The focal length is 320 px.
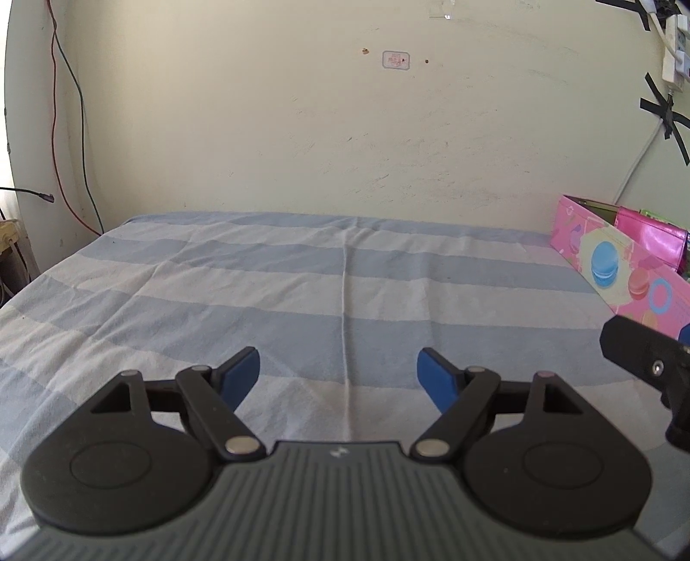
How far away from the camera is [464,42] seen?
0.999 feet

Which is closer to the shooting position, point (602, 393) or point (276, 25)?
point (602, 393)

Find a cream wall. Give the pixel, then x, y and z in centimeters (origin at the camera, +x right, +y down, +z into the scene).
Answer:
(301, 129), at (-4.7, -19.6, 39.1)

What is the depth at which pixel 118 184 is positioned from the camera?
1.476ft

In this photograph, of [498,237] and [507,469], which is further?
[498,237]

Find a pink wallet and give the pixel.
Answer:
[650,237]

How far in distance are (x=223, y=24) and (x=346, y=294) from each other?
400mm

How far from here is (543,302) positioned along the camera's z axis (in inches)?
9.46

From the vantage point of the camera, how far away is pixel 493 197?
1.327 feet

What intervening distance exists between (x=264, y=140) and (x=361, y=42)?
7.29 inches

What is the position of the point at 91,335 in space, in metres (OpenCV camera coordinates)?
(-0.194, 0.045, 0.197)

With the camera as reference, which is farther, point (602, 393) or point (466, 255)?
point (466, 255)

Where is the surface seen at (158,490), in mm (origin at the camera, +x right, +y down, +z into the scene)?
(-33, 39, 42)

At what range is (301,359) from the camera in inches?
7.55

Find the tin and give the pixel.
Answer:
(621,268)

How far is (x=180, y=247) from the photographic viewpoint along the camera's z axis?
336 millimetres

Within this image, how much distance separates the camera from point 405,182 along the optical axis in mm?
412

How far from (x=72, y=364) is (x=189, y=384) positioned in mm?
173

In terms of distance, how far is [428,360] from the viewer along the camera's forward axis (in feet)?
0.401

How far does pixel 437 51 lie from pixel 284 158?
0.252 metres
